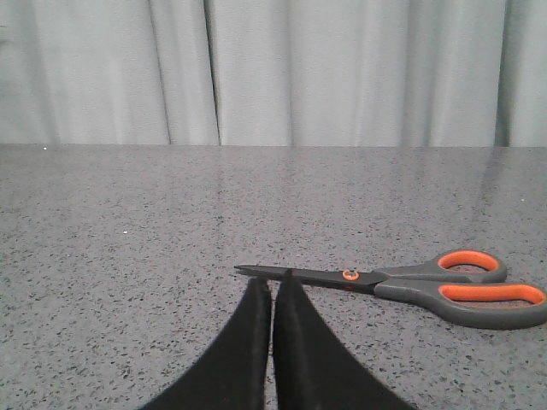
Along the direction of approach, how far does the whole scissors lie ahead of the tips? -> about 13.4 cm
Relative to the hand, does the whole scissors fall on the left or right? -> right
